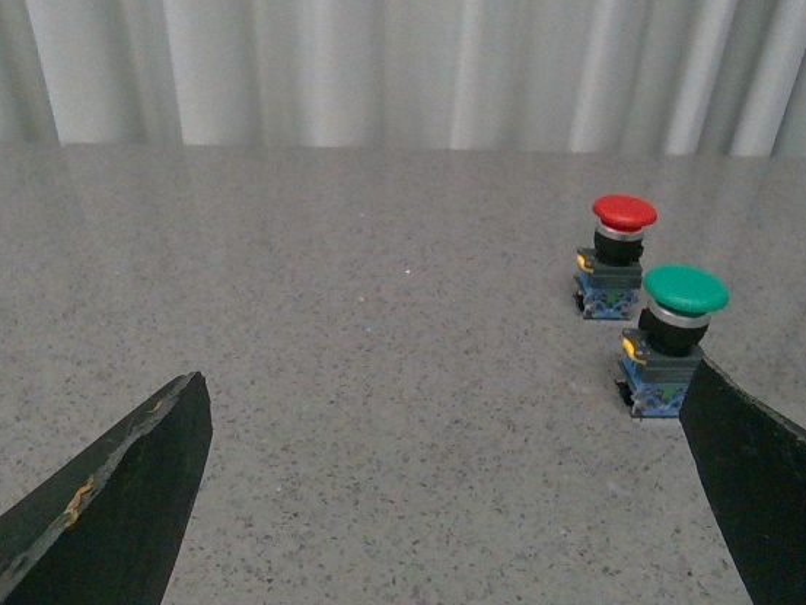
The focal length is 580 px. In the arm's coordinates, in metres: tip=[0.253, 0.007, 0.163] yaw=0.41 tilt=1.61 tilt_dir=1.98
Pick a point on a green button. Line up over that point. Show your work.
Green button: at (684, 290)
Going straight down, the gripper lands: below the picture
Offset right in the picture ~ 0.138 m
Offset up in the picture ~ 0.159 m
Picture right, in the arm's axes = (cos(yaw), sin(yaw)) = (cos(0.41), sin(0.41)) = (0.917, 0.399)
Picture up, in the arm's axes = (-sin(yaw), cos(yaw)) = (-0.399, 0.917)
Move = offset right * picture right + offset up * picture up = 0.138 * (0.917, 0.399) + 0.159 * (-0.399, 0.917) = (0.063, 0.201) m
Target = tip + move = (0.253, 0.007) + (0.063, 0.201) = (0.316, 0.208) m
Distance to move = sqrt(0.063**2 + 0.201**2) = 0.211 m
Lined up before the move (within 0.02 m)? 0.211 >= 0.02, so no
